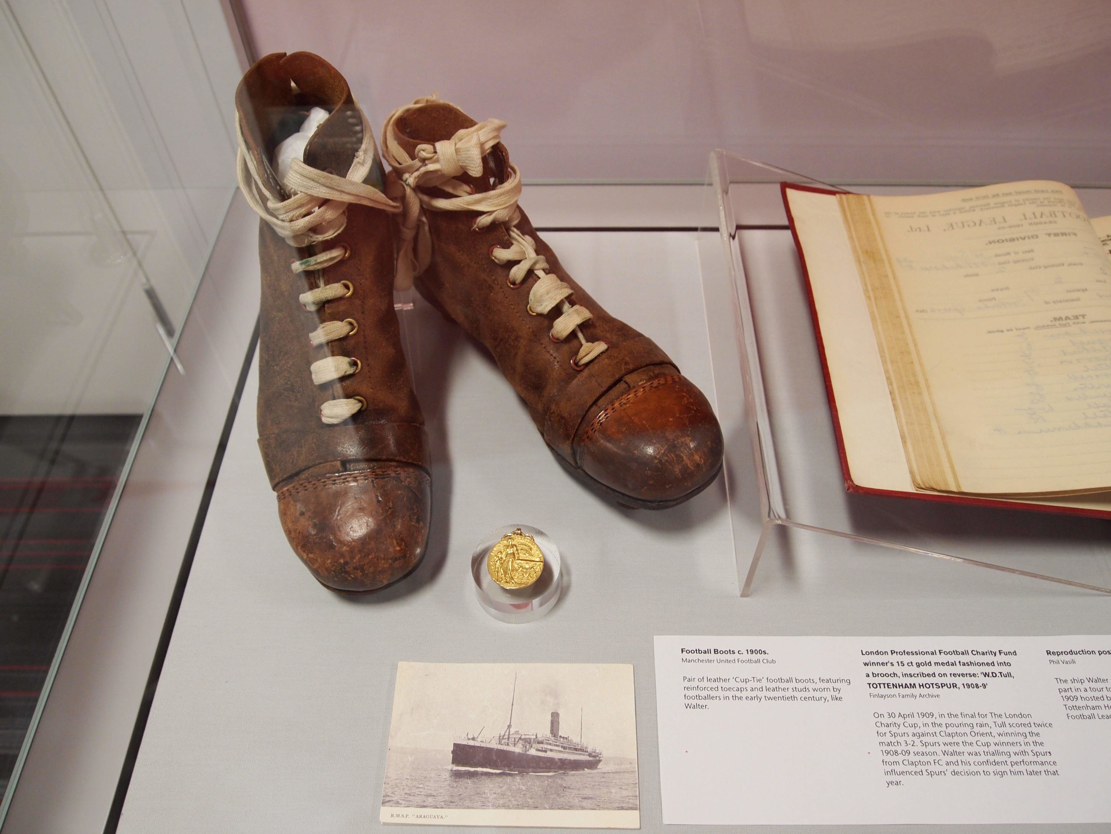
- the pair of brown leather football boots distance from lens: 671 millimetres
- range to the yellowed book page at pixel (850,346): 657 millimetres
- length (the pair of brown leather football boots): 328 millimetres
